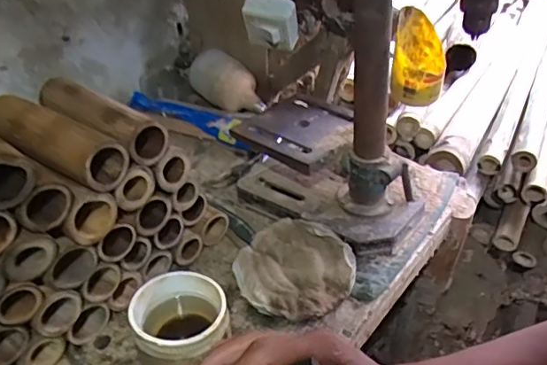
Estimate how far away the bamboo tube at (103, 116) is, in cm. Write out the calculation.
Opposite edges: (46, 81), (165, 153)
Real span ≈ 16.5 cm
Span in pixels = √((165 − 46)² + (153 − 81)²) = 139 px
Focal length ≈ 510 px
Distance = focal length × real span / span in pixels = 510 × 16.5 / 139 = 60.5 cm
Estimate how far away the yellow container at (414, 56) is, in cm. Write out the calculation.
Opposite edges: (418, 8), (411, 106)
Real span ≈ 17.1 cm
Span in pixels = √((418 − 411)² + (106 − 8)²) = 98 px
Distance = focal length × real span / span in pixels = 510 × 17.1 / 98 = 89.0 cm
